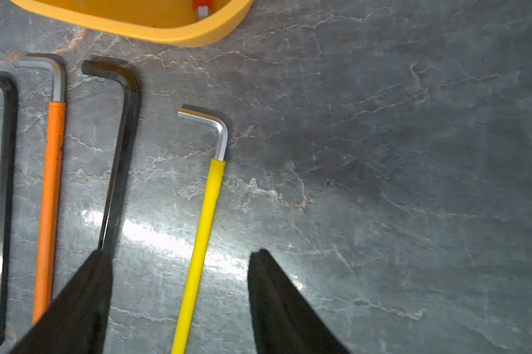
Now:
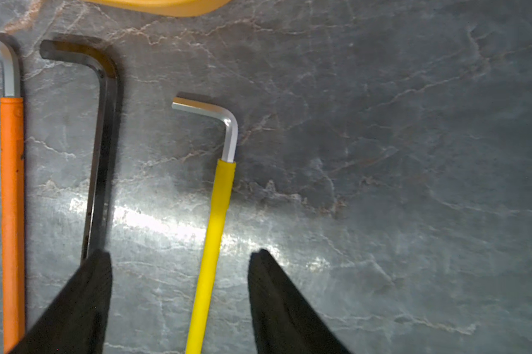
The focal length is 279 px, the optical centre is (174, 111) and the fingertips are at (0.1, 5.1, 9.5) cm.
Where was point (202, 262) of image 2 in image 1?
[196, 242]
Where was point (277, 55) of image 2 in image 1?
[261, 79]
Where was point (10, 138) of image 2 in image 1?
[54, 133]
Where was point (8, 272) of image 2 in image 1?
[42, 242]
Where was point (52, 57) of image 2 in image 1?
[90, 73]
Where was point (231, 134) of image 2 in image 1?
[222, 139]
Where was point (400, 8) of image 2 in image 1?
[357, 47]
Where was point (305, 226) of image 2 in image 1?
[280, 217]
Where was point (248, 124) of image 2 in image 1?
[237, 132]
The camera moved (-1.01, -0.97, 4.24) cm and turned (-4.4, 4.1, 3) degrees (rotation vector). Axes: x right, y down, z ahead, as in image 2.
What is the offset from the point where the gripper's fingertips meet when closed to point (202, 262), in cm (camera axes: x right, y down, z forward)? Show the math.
Match in image 1: (196, 242)
Lens distortion: small
Without the rotation = (196, 242) rotated by (4.4, -4.1, -3) degrees = (182, 216)
Shift in y = 216 - 262 = -46 px
Pixels from centre = 216 - 111 = 105 px
Depth = (focal length × move down - pixels from centre × move ahead) / shift = (279 × (-0.97) - 105 × 4.24) / (-46) = (-270.63 - 445.2) / (-46) = -715.83 / (-46) = 15.6 cm
Right of the camera ≈ 1.6 cm
Down from the camera ≈ 7.9 cm
Offset = (right, down, depth) - fingertips = (1.6, 7.9, 15.6) - (0.1, 5.1, 9.5) = (1.5, 2.8, 6.1) cm
If I closed now, would that point be between the fingertips? no
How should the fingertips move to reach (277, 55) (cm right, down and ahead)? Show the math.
Match in image 1: (261, 79)
Lens distortion: small
Without the rotation = (261, 79) rotated by (4.4, -4.1, -3) degrees = (238, 54)
Shift in x = 238 - 277 = -39 px
Pixels from centre = 238 - 174 = 64 px
Depth = (focal length × move right - pixels from centre × move ahead) / shift = (279 × (-1.01) - 64 × 4.24) / (-39) = (-281.79 - 271.36) / (-39) = -553.15 / (-39) = 14.2 cm
Right of the camera ≈ 5.3 cm
Down from the camera ≈ -2.7 cm
Offset = (right, down, depth) - fingertips = (5.3, -2.7, 14.2) - (0.1, 5.1, 9.5) = (5.2, -7.8, 4.7) cm
If I closed now, would that point be between the fingertips? no
